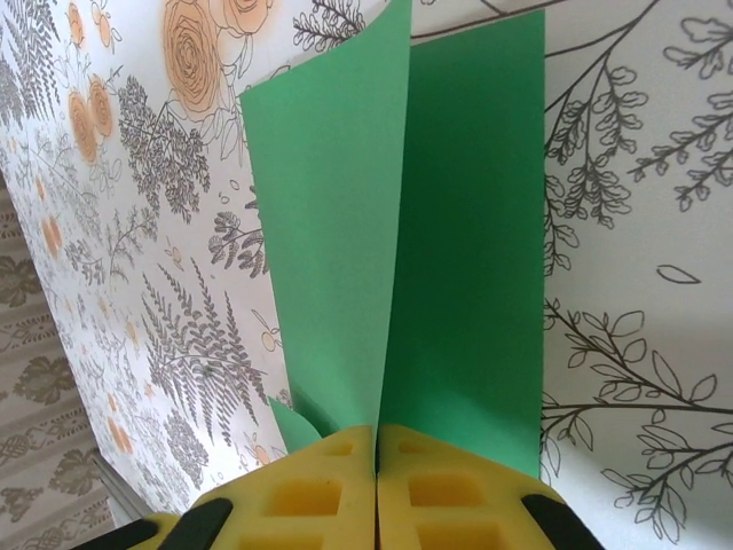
Question: Which is closer: point (159, 523), point (105, 185)?
Answer: point (159, 523)

Question: Depth reading at the green paper plane located at (458, 229)? Measure in millimeters. Digits only.
Answer: 92

Question: depth from camera for point (289, 471)
Measure in millimeters. Digits only.
Answer: 71

Question: Give me the depth of point (246, 50). Measure in millimeters. Digits only.
Answer: 128

